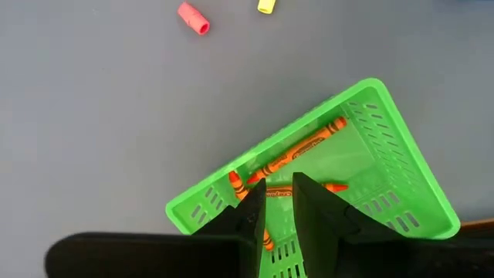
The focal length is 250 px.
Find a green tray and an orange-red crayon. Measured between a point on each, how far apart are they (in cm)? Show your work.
Green tray: pixel (369, 157), depth ≈ 19.7 cm
Orange-red crayon: pixel (335, 126), depth ≈ 18.3 cm
Offset across the image ≈ 4.0 cm
Depth offset = 19.7 − 18.3 = 1.4 cm
Total distance = √(offset across the image² + depth offset²) = √(4.0² + 1.4²) = 4.2 cm
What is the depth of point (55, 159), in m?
0.23
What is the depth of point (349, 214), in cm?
6.8
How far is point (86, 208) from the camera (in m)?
0.24
